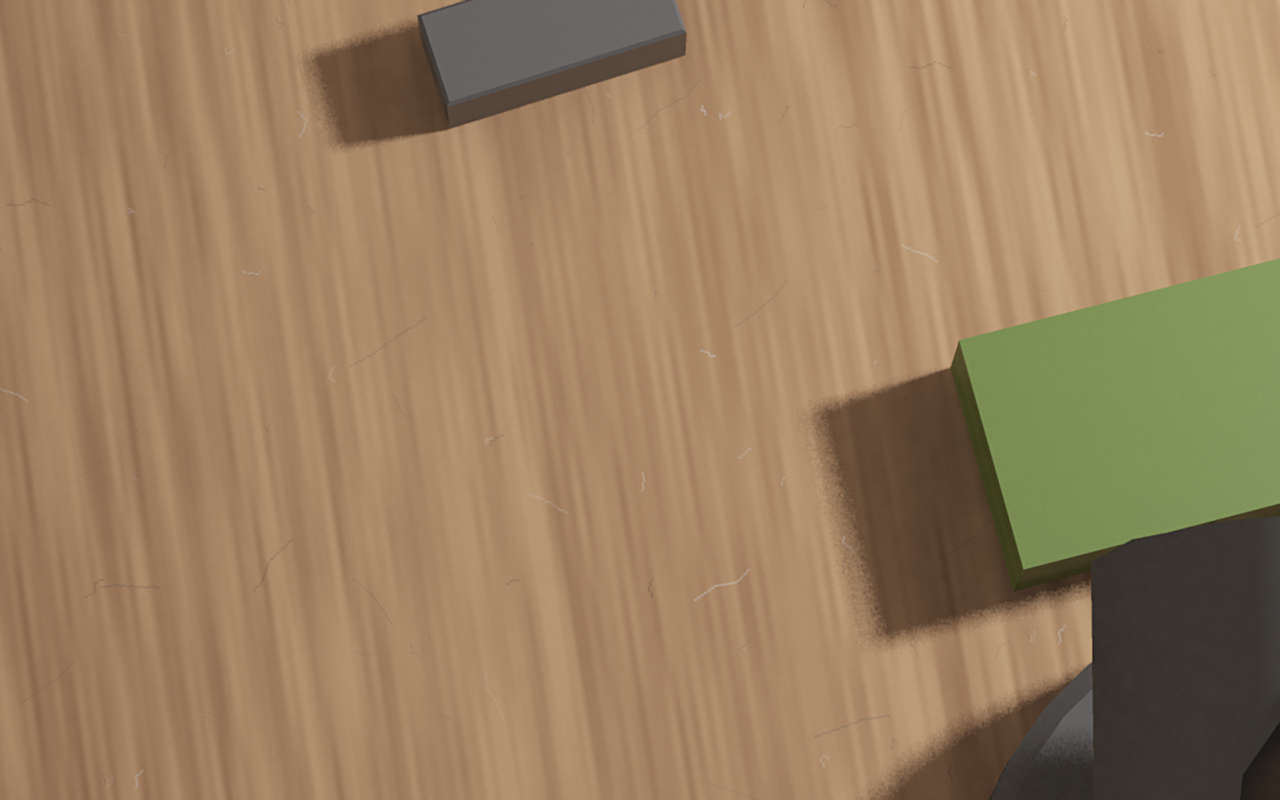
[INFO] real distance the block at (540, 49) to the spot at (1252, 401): 16 cm
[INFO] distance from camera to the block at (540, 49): 100 cm
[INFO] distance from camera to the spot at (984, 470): 99 cm
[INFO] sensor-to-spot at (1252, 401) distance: 98 cm
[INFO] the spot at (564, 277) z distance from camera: 101 cm
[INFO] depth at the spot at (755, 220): 101 cm
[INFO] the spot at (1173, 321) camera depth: 98 cm
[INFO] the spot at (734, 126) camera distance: 102 cm
